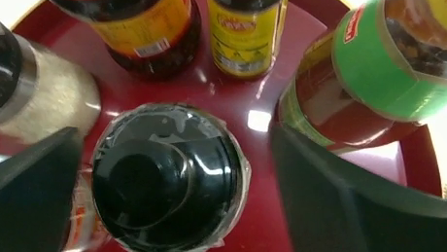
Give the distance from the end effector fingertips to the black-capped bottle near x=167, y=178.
4.1cm

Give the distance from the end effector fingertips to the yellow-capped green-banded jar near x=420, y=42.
9.1cm

